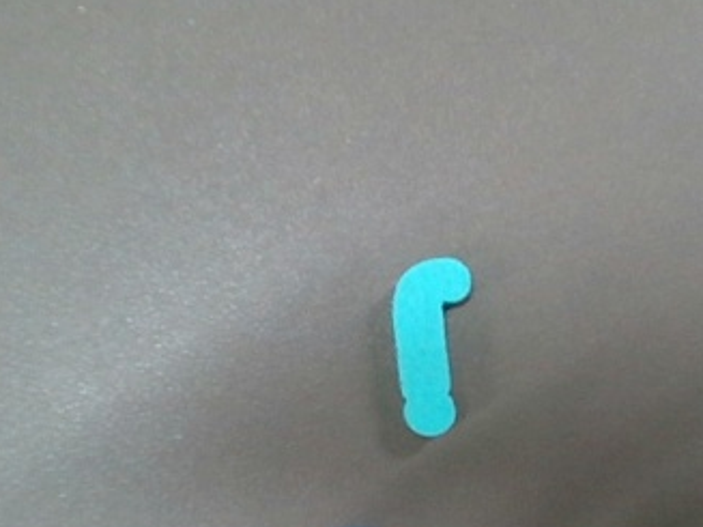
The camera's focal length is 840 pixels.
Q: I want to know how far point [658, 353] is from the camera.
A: about 16.2 cm
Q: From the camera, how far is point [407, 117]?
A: about 16.8 cm
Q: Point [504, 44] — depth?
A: about 17.0 cm
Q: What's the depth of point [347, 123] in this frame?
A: about 16.7 cm
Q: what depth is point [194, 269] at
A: about 16.3 cm
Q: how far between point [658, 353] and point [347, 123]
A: about 7.7 cm
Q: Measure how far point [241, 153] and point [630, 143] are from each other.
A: about 7.7 cm
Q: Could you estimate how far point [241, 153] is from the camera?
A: about 16.6 cm
